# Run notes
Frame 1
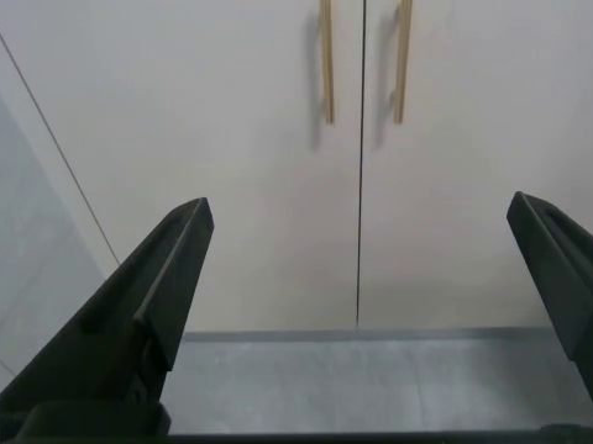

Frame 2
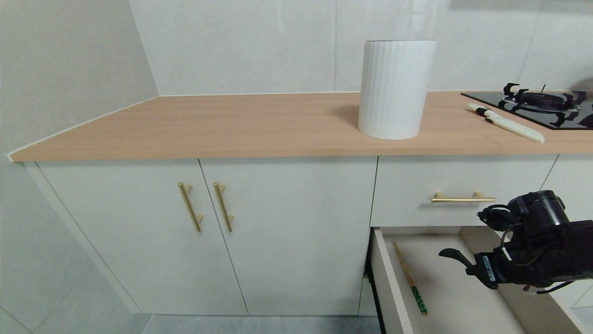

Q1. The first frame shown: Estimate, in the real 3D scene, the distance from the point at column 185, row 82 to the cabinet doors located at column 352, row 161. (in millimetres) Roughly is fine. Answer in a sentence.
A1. I get 233 millimetres.

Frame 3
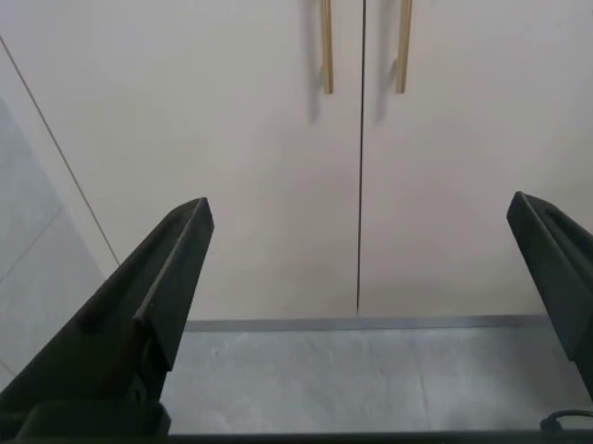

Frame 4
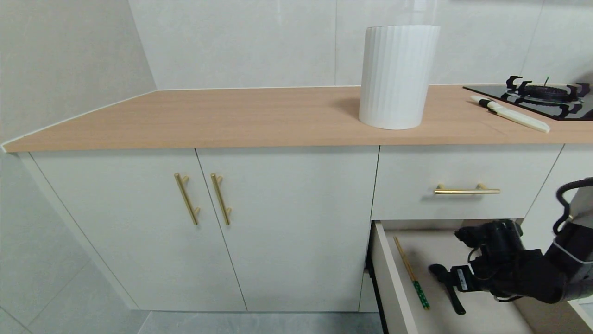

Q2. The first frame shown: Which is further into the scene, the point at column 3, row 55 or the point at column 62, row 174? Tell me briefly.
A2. Farther: the point at column 62, row 174

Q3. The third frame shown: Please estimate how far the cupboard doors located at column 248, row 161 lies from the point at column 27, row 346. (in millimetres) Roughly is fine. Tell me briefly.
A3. Somewhere around 381 millimetres.

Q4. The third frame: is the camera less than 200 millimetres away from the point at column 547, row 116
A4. Nope.

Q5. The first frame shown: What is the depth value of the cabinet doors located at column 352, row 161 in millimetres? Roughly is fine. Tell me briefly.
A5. Somewhere near 550 millimetres.

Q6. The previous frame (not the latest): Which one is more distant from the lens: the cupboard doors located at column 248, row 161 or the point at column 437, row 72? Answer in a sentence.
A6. The cupboard doors located at column 248, row 161, it's more distant.

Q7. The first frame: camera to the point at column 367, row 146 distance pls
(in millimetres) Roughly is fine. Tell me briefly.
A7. 533 millimetres or so.

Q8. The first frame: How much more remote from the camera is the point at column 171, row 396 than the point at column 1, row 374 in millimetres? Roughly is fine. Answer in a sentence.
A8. The gap is 329 millimetres.

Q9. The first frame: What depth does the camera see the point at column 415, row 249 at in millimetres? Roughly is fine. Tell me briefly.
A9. Roughly 647 millimetres from the viewpoint.

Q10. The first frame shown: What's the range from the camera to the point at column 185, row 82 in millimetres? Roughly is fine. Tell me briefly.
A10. Depth: 494 millimetres.

